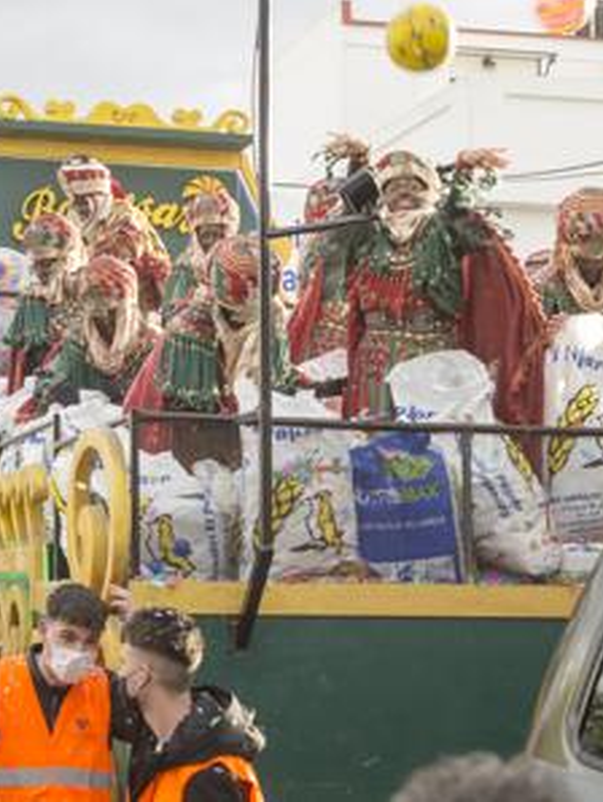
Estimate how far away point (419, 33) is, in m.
5.051
